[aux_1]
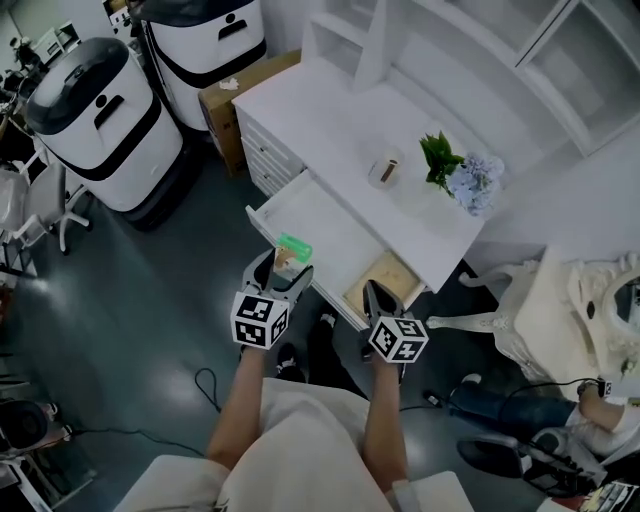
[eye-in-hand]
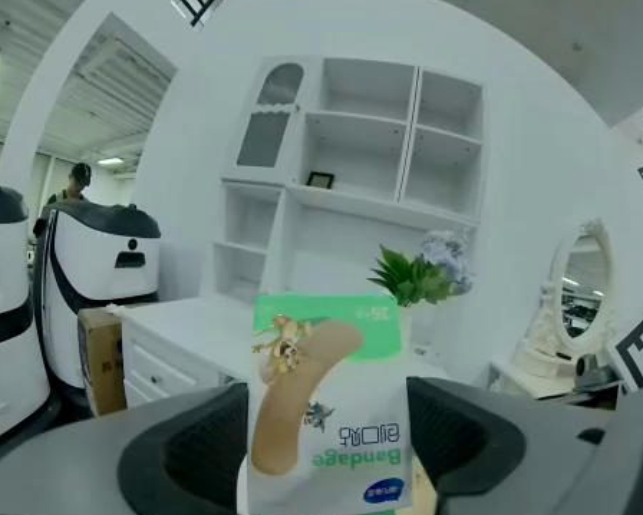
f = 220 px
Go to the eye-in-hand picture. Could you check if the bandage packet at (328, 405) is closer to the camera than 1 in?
No.
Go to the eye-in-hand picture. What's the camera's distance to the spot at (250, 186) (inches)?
32.7 in.
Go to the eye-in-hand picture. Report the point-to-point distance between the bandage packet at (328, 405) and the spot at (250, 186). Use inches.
34.5 in.
